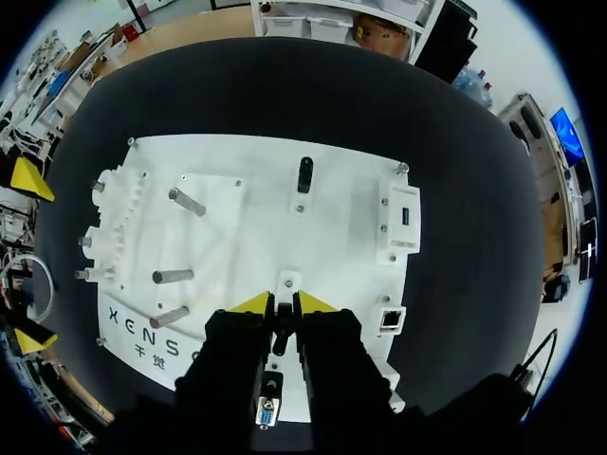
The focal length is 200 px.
What's the z-distance of point column 246, row 178 from the camera, in mm? No need to be exact. Reply in plain English.
=> Around 153 millimeters.
Which is farther from the spot the photo was taken from, point column 233, row 119 or point column 256, row 248? Reply in plain English.
=> Point column 233, row 119 is farther.
Tell me how far into the scene the socket @ column 391, row 319 sits, measured from the camera. Use mm. No need to be exact. Reply in plain English.
=> The depth is 115 millimeters.
